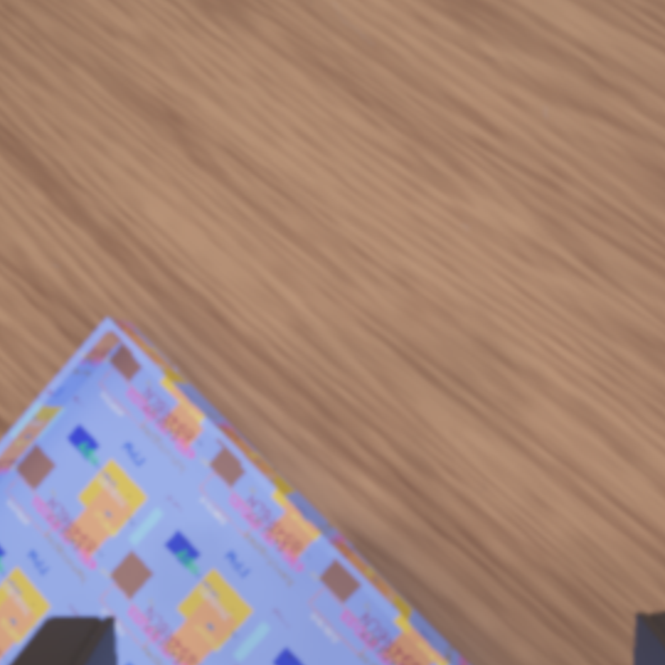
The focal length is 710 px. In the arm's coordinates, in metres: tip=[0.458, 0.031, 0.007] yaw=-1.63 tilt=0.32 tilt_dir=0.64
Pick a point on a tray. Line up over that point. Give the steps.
Tray: pixel (193, 609)
Spot straight below the gripper: (419, 562)
Gap right in the image ~ -0.078 m
Gap up in the image ~ -0.018 m
Image right, in the arm's axes = (cos(yaw), sin(yaw)) = (cos(-1.63), sin(-1.63)) = (-0.059, -0.998)
Image up, in the arm's axes = (-sin(yaw), cos(yaw)) = (0.998, -0.059)
Move = gap right * image right + gap up * image up = -0.078 * (-0.059, -0.998) + (-0.018) * (0.998, -0.059) = (-0.013, 0.079) m
Goal = tip + move = (0.458, 0.031) + (-0.013, 0.079) = (0.445, 0.110) m
Distance to move = sqrt((-0.013)**2 + 0.079**2) = 0.080 m
Lined up before the move (within 0.02 m)? 0.080 >= 0.02, so no
